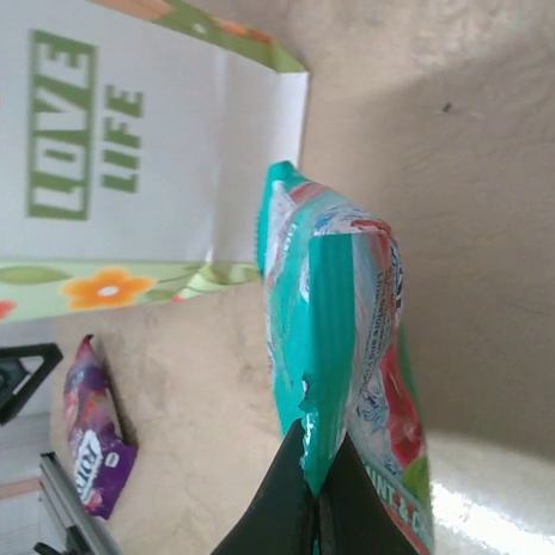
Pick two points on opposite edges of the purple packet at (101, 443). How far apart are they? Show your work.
Actual size ≈ 18.6 cm
Edges: (83, 337), (112, 508)
Size in the image = √((112 - 83)² + (508 - 337)²) = 173 px
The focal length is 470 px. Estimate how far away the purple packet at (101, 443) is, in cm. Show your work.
Depth = focal length × actual size / size in the image = 470 × 18.6 / 173 = 50.5 cm
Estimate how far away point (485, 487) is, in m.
0.18
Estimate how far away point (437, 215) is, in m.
0.20
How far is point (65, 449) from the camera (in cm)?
66.7
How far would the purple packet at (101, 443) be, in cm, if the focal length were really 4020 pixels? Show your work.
Depth = focal length × actual size / size in the image = 4020 × 18.6 / 173 = 432.2 cm
